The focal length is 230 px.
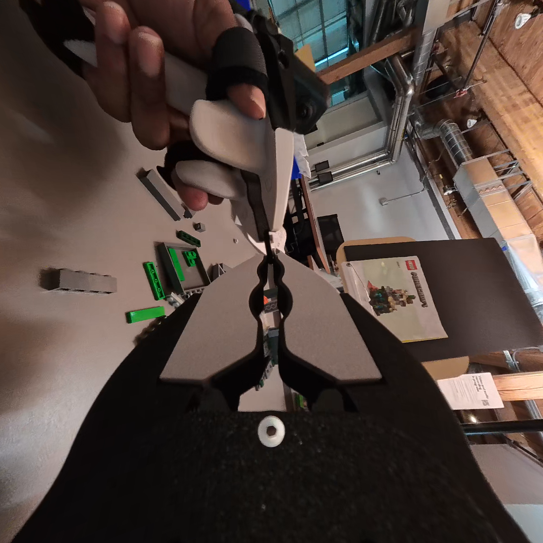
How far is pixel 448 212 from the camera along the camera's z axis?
4141 millimetres

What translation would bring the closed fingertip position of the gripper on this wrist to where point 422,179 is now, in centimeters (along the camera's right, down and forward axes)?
(296.6, -180.7, 433.5)

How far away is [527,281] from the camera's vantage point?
2387mm

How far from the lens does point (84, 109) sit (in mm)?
167

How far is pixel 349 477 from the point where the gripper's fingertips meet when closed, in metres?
0.113

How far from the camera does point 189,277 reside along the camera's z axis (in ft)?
0.768

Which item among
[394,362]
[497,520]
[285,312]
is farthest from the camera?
[285,312]

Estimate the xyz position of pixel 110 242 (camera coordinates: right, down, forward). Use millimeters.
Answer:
(-114, -20, 162)

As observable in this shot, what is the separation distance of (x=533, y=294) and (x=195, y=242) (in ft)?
11.543

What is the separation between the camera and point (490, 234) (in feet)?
8.803

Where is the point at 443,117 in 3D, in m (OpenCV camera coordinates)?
(3.019, -2.706, 4.010)

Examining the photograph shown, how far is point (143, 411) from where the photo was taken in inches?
2.23

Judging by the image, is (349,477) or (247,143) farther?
(247,143)

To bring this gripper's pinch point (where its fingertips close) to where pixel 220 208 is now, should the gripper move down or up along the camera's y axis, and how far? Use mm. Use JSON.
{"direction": "up", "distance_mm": 88}

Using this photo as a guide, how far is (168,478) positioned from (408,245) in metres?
0.671

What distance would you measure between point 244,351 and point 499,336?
2.298 feet

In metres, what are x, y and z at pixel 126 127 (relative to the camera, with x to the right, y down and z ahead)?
(-0.129, -0.128, 0.203)

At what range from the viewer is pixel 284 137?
12.9 cm

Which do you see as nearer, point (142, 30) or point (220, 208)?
point (142, 30)

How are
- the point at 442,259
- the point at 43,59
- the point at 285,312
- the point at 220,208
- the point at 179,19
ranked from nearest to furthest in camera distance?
1. the point at 285,312
2. the point at 179,19
3. the point at 43,59
4. the point at 220,208
5. the point at 442,259

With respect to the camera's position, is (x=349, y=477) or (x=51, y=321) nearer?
(x=349, y=477)

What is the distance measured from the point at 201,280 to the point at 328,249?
8.582 feet

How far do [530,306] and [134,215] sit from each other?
2.770 feet

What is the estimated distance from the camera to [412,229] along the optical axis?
4477 millimetres

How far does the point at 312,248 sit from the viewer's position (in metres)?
1.995

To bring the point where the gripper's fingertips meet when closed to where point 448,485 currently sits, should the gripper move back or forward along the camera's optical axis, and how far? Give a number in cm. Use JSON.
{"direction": "back", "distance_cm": 10.2}

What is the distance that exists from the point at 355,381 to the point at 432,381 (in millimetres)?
22
